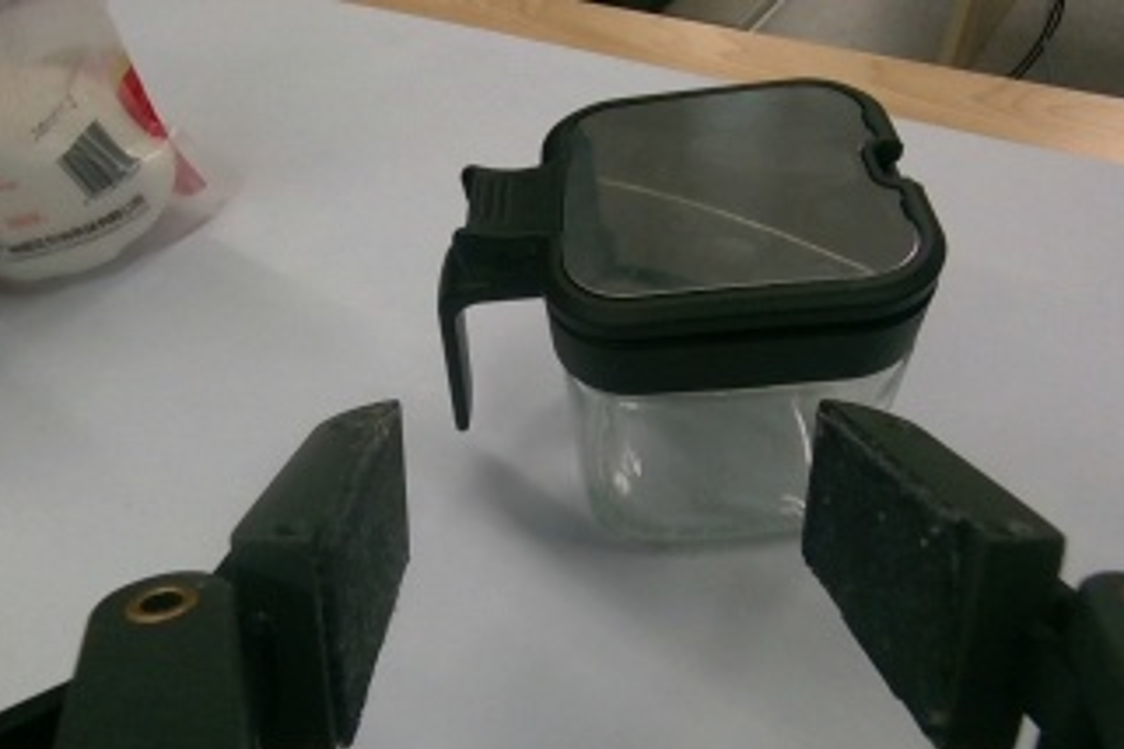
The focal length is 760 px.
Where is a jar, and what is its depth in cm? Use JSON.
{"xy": [716, 232], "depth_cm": 14.1}
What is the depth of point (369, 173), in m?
0.323
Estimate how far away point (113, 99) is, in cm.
27.0
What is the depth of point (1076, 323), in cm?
22.3
